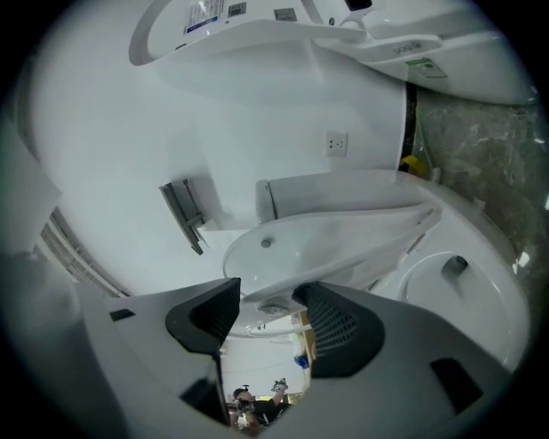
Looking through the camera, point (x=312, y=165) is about 407 millimetres away.
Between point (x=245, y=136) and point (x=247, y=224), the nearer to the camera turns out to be point (x=245, y=136).
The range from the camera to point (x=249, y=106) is 291 millimetres.
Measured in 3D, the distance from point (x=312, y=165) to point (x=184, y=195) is 459 millimetres.
